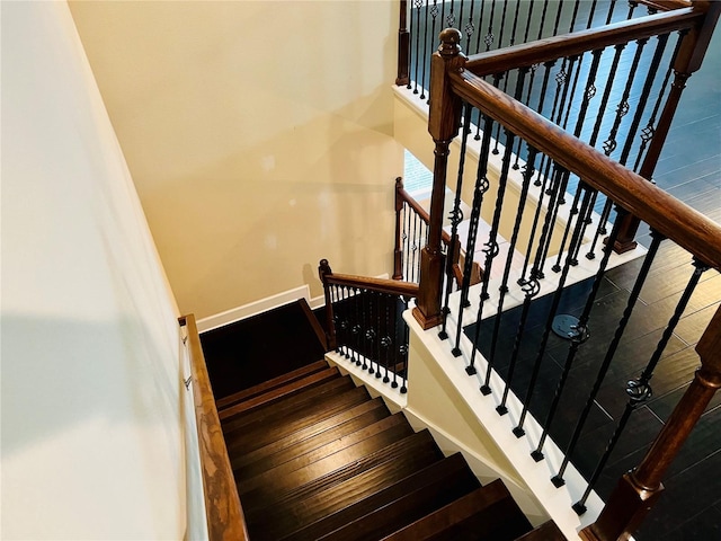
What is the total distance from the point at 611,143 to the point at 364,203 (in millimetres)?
3008

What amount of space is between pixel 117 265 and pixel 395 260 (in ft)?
13.1

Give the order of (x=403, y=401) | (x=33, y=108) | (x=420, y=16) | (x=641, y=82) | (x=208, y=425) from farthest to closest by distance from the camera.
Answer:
1. (x=420, y=16)
2. (x=641, y=82)
3. (x=403, y=401)
4. (x=208, y=425)
5. (x=33, y=108)

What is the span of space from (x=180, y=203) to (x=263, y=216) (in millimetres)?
712

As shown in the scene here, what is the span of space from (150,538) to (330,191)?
3.80 m

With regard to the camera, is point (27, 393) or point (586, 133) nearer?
point (27, 393)

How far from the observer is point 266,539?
7.33 feet

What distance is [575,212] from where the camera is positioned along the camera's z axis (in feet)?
7.18

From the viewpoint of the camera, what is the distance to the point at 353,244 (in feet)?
16.9

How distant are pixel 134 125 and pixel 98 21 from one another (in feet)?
2.24

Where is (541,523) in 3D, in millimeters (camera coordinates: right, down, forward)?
(595, 833, 1646)

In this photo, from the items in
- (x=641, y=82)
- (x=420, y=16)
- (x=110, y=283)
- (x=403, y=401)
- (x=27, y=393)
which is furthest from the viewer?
(x=420, y=16)

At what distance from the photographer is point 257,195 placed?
4324 millimetres

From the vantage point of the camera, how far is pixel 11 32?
125 cm

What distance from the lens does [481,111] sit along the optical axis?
4.54ft

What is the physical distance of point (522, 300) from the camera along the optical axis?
86.1 inches

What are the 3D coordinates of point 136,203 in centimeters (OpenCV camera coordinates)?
(-150, -45, 335)

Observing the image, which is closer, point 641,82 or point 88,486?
point 88,486

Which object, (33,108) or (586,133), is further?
(586,133)

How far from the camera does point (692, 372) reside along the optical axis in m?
1.85

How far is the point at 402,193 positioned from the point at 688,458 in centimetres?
364

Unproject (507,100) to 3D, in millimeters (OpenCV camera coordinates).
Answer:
(388, -448, 1321)

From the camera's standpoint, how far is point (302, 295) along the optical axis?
202 inches
